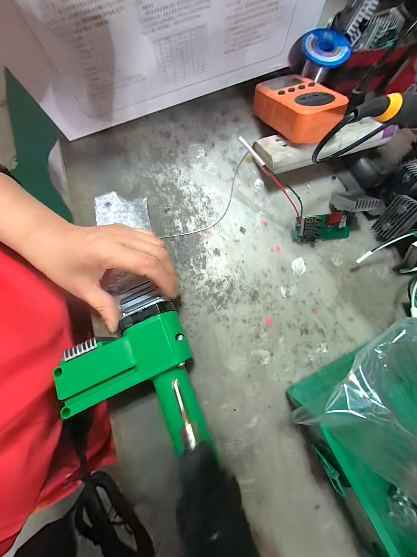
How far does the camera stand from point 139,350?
172 mm

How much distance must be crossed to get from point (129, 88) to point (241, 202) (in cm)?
20.3

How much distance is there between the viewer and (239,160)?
277 mm

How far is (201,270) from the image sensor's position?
9.48 inches

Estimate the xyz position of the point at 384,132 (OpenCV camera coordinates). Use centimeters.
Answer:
(22.5, -18.6, 24.0)

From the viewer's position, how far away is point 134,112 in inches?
10.59

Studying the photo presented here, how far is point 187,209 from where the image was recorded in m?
0.26

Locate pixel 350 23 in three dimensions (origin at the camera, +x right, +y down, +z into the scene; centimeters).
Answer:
(18.8, -33.7, 24.9)

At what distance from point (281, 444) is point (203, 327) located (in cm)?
14.6

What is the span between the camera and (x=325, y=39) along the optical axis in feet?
0.82

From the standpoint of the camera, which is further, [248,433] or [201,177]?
[201,177]

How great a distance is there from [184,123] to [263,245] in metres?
0.22

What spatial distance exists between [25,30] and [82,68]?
0.152ft

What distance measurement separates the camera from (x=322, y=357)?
0.22 m

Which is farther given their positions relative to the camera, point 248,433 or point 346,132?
point 346,132

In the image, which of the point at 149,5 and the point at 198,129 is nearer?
the point at 149,5

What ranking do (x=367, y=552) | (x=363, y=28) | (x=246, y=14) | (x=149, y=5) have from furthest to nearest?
(x=363, y=28), (x=246, y=14), (x=149, y=5), (x=367, y=552)

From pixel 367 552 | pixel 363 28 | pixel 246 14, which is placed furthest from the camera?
pixel 363 28

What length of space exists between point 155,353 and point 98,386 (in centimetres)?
5.6

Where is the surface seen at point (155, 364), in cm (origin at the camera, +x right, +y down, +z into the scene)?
(-4.7, 7.6, 16.8)

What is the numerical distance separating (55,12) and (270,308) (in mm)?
358

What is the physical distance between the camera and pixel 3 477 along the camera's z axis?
0.474 ft

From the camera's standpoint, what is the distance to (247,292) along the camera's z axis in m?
0.24
